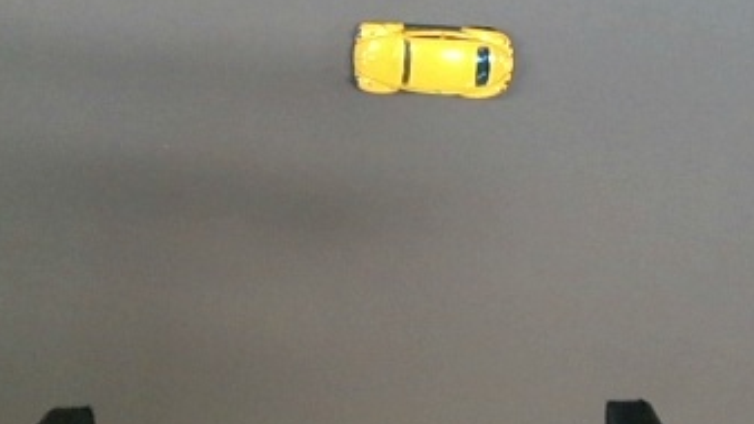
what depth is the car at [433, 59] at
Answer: 56.9 centimetres
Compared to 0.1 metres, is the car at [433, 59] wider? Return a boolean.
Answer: false
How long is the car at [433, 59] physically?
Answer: 10.8 centimetres
